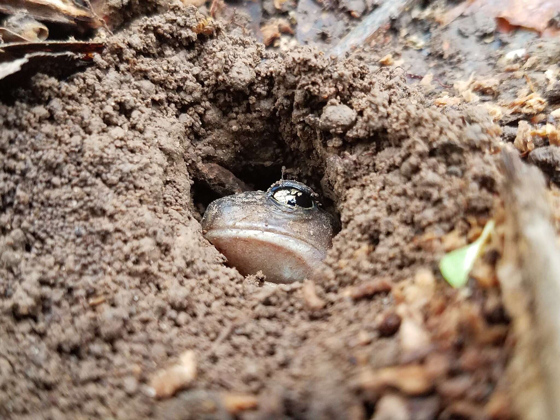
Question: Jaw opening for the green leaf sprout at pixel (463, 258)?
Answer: 0.004 m

